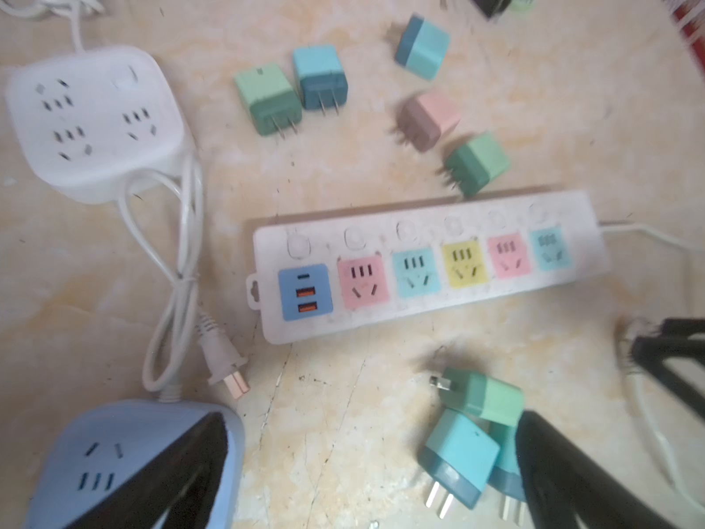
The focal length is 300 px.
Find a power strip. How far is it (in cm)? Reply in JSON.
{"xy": [347, 272], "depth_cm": 21.8}
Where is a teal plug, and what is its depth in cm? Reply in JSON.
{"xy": [506, 480], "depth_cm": 20.9}
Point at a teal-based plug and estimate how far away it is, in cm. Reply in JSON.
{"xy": [459, 452], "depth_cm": 20.5}
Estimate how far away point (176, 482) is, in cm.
7.2
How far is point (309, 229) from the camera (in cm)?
22.1
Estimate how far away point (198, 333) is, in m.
0.21
